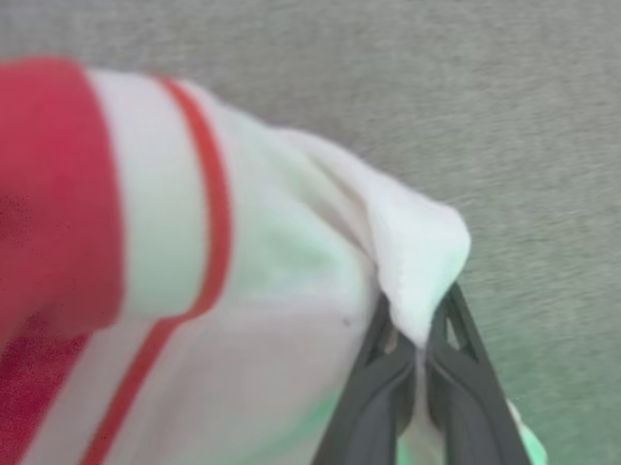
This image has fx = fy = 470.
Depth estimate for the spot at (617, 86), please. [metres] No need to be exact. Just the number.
0.14
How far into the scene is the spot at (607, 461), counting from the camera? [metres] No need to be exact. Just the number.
0.12
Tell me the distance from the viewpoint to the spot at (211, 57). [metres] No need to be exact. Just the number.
0.13
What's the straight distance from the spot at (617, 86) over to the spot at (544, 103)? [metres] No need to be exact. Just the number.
0.03
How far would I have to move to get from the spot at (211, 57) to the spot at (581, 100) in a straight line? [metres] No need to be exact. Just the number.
0.11
